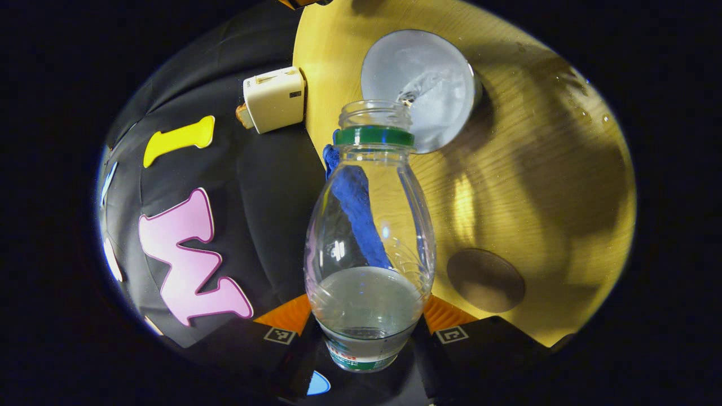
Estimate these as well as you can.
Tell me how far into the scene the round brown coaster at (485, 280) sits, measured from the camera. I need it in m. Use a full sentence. Relative to the camera, the round brown coaster at (485, 280) sits at a depth of 0.125 m.
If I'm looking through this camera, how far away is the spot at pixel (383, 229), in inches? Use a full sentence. From where the picture was taken, the spot at pixel (383, 229) is about 2.5 in away.
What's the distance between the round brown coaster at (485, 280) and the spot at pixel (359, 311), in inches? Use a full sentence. The 3D distance between the round brown coaster at (485, 280) and the spot at pixel (359, 311) comes to 5.3 in.
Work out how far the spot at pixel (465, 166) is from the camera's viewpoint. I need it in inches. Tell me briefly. The depth of the spot at pixel (465, 166) is 4.5 in.
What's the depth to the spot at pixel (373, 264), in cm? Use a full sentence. The range from the camera to the spot at pixel (373, 264) is 6.3 cm.
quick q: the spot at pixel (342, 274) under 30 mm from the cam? no
